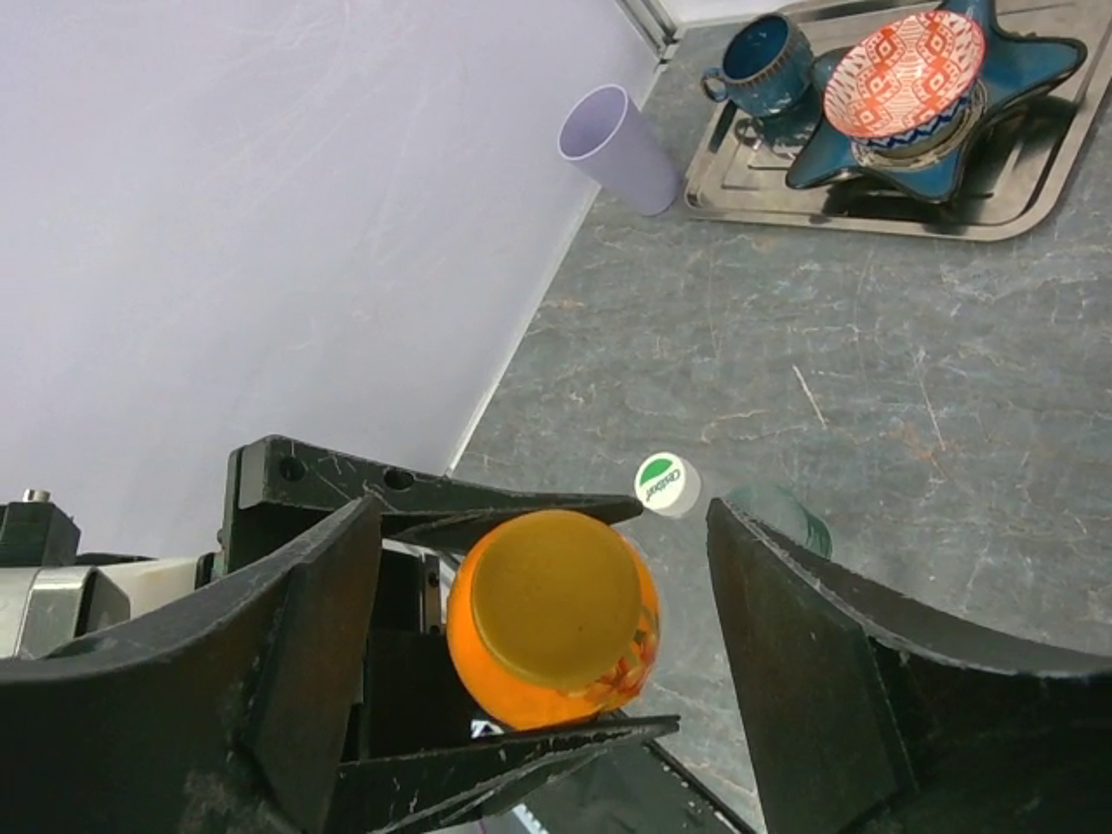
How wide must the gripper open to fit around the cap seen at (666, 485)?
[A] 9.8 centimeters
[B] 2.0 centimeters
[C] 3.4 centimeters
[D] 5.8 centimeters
C
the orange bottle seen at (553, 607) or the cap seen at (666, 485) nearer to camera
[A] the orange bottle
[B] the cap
A
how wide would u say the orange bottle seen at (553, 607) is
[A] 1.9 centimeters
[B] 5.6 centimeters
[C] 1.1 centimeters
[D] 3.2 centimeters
B
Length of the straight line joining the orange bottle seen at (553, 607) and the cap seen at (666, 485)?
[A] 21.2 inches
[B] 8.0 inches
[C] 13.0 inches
B
